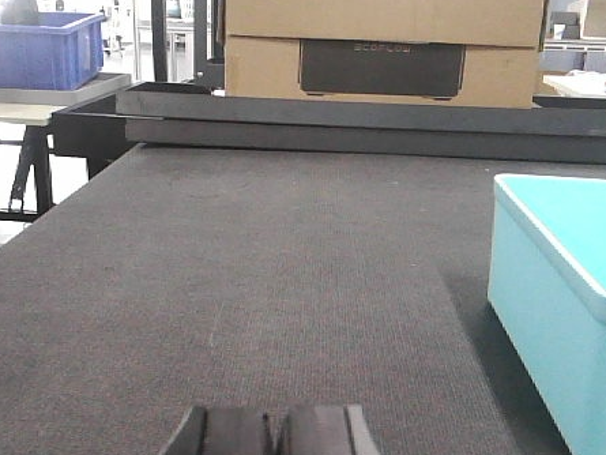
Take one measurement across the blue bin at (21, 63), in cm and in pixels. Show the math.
Physical size: about 13.7 cm
Opposite edges: (21, 26), (21, 87)
Size in the image = 87 - 26 = 61 px
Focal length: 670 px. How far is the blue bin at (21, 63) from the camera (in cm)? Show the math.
Distance = focal length * physical size / size in the image = 670 * 13.7 / 61 = 150.5 cm
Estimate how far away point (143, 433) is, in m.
0.367
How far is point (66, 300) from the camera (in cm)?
52.7
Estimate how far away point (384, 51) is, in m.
0.999
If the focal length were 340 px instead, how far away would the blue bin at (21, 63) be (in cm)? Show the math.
Distance = focal length * physical size / size in the image = 340 * 13.7 / 61 = 76.4 cm
